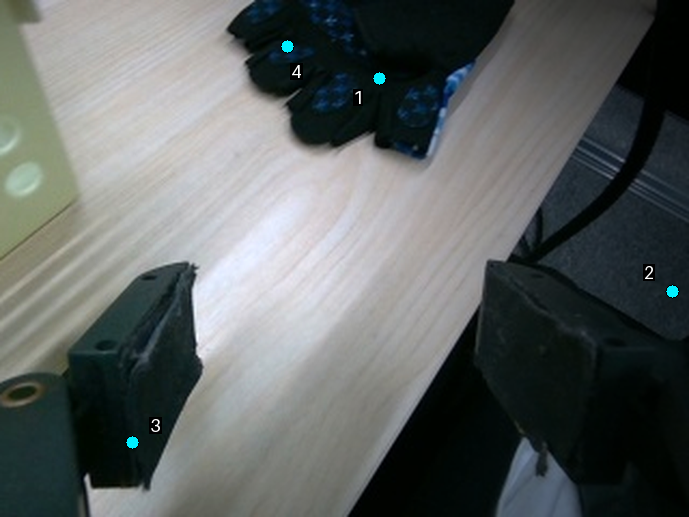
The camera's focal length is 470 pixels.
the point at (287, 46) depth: 0.175 metres
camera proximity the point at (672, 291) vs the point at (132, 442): The point at (132, 442)
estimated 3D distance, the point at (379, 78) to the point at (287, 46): 0.037 metres
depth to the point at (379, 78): 0.175 metres
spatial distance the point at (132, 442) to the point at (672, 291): 1.150 metres
